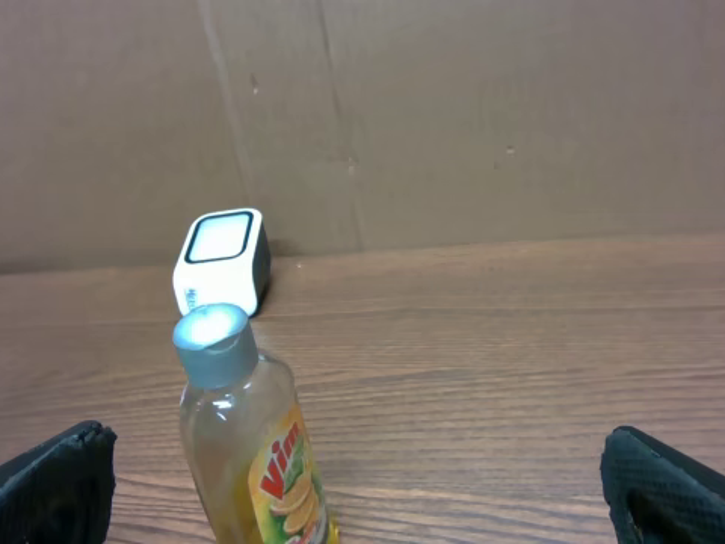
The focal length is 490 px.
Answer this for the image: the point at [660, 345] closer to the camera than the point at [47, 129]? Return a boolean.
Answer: True
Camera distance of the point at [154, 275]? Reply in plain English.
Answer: Maybe 70 cm.
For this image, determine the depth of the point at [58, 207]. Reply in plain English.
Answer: Looks like 75 cm.
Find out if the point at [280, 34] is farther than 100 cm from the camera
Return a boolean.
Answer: False
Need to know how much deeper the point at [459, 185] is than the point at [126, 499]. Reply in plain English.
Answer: My estimate is 26 cm.
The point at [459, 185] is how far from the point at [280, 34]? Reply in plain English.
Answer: Just about 27 cm.
